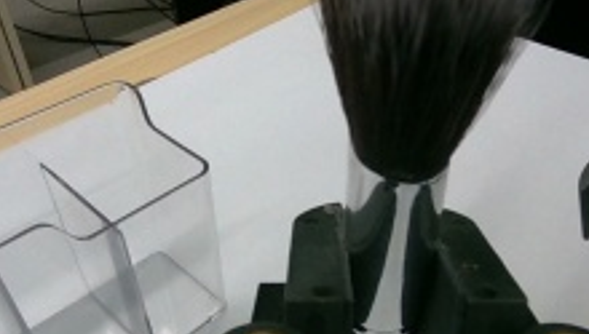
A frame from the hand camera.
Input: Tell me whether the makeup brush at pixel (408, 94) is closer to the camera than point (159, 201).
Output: yes
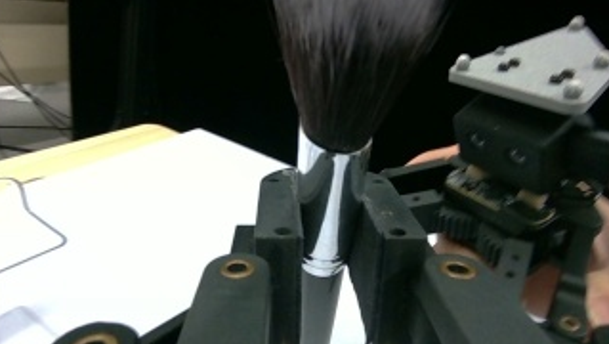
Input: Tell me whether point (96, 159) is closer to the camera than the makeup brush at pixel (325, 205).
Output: no
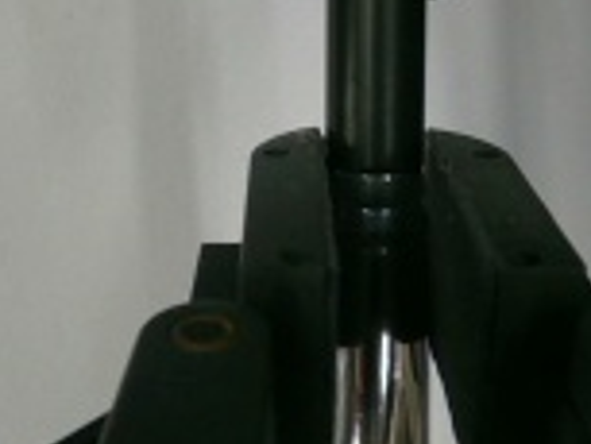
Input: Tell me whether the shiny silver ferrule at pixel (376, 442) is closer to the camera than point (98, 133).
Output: yes
